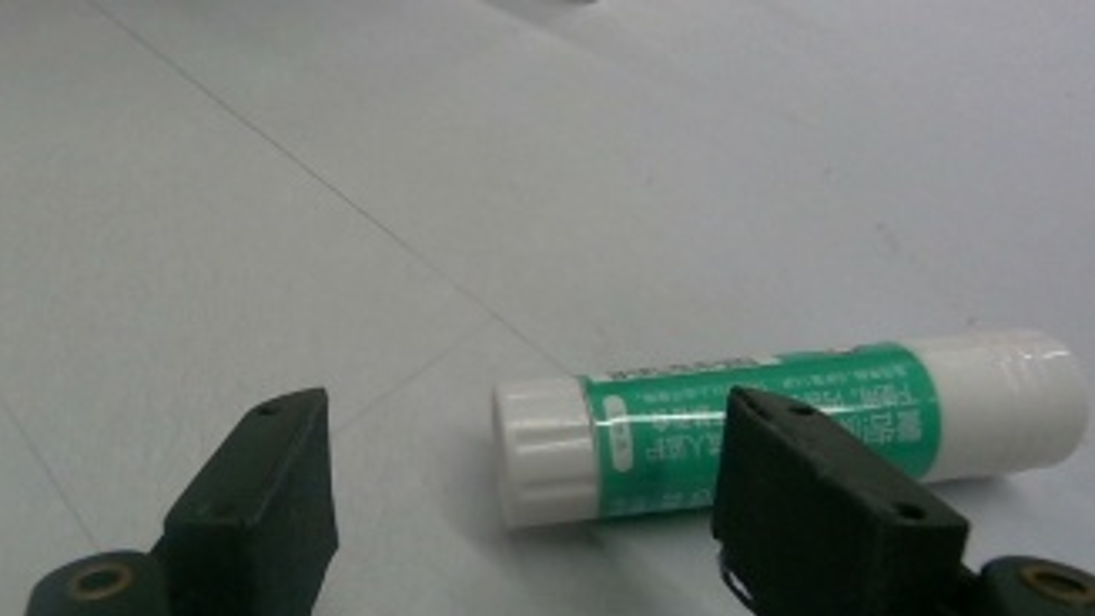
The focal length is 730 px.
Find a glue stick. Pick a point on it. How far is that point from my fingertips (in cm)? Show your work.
Where the fingertips would meet: pixel (518, 443), depth ≈ 11.2 cm
Glue stick: pixel (681, 436), depth ≈ 11.8 cm
Forward = object depth - fingertip depth = 11.8 - 11.2 = 0.6 cm
Right of the fingertips ≈ 2.7 cm
Down from the fingertips ≈ -0.1 cm
Straight-line distance = √(forward² + right² + down²) = √(0.6² + 2.7² + (-0.1)²) = 2.8 cm
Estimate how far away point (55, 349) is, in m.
0.163
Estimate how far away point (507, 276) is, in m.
0.171
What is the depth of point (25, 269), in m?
0.178
